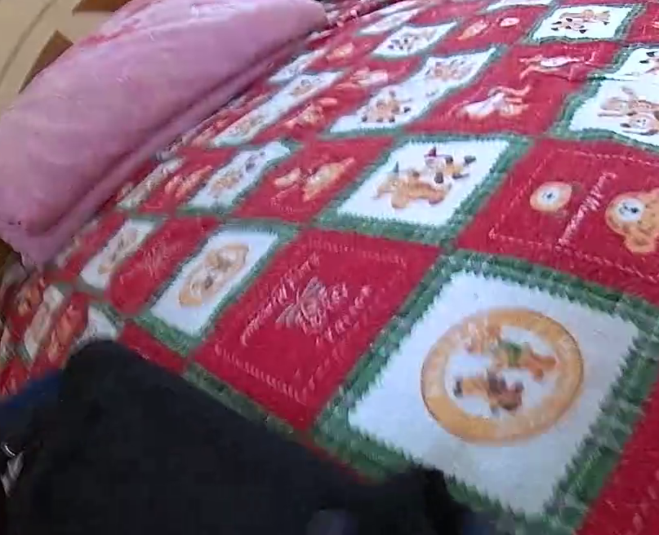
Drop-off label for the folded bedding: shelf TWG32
From the camera's point of view, which is nearer: the spot at [185, 75] or the spot at [490, 116]?
=> spot at [490, 116]
I'm checking: the spot at [152, 470] further than 10 cm from the camera?
=> yep
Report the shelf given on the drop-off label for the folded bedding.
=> The folded bedding should go to shelf TWG32.
Estimate the real-world distance between the spot at [152, 470] and the spot at [185, 75]. Measure in cm.
=> 59.6
Quick one: depth of the spot at [638, 55] in cm?
=> 28.4
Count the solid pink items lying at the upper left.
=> There is one solid pink item there.
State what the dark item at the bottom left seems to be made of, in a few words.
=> Dark fabric
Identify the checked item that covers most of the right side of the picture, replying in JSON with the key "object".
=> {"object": "patterned blanket"}
